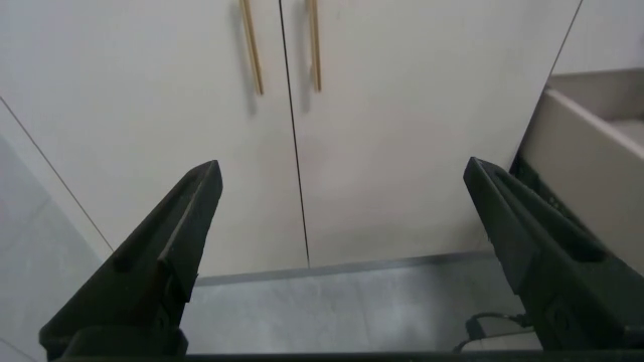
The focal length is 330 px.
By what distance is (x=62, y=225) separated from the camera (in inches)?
23.10

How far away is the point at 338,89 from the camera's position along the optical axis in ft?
1.60

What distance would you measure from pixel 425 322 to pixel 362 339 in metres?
0.15

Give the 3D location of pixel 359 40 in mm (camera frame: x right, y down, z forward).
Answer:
(55, -198, 445)

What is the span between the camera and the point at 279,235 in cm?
68.4

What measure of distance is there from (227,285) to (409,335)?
0.46 metres

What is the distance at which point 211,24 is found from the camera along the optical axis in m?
0.41

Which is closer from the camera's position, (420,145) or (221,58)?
(221,58)

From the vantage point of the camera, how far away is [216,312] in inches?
31.41

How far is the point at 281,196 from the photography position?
0.61 m

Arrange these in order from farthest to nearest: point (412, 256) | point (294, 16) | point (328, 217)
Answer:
point (412, 256)
point (328, 217)
point (294, 16)

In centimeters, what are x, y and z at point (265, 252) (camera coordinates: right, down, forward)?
(-11.8, 14.5, 71.6)

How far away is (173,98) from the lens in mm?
469

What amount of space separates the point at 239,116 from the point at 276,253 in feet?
1.12

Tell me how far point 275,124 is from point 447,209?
1.326ft

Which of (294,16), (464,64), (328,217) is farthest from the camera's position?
(328,217)

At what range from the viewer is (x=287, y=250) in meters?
0.72

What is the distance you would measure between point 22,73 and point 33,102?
0.04 meters

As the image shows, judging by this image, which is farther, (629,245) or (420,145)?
(420,145)

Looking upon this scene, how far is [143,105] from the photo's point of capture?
1.543 ft

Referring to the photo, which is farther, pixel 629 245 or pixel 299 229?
pixel 299 229

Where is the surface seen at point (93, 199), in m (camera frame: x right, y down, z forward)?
(-0.392, 0.023, 0.567)

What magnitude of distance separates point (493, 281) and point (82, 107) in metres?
0.93
